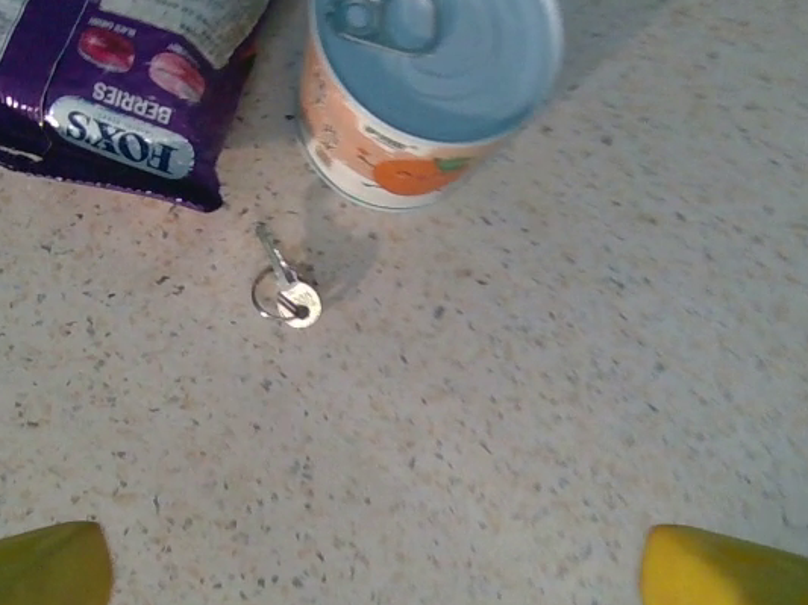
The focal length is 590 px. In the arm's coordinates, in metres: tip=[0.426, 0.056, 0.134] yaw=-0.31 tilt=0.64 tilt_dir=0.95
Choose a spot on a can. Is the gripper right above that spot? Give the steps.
Can: at (429, 67)
Going straight down, the gripper lands at: (299, 479)
Offset right in the image ≈ 0.030 m
Offset up in the image ≈ 0.120 m
Image right, in the arm's axes = (cos(yaw), sin(yaw)) = (cos(-0.31), sin(-0.31)) = (0.952, -0.305)
Image up, in the arm's axes = (-sin(yaw), cos(yaw)) = (0.305, 0.952)
Move = offset right × image right + offset up × image up = 0.030 × (0.952, -0.305) + 0.120 × (0.305, 0.952) = (0.065, 0.105) m
Goal = tip + move = (0.426, 0.056) + (0.065, 0.105) = (0.491, 0.161) m
Distance to move = √(0.065² + 0.105²) = 0.123 m
Lined up (within 0.02 m)? 0.123 ≥ 0.02, so no
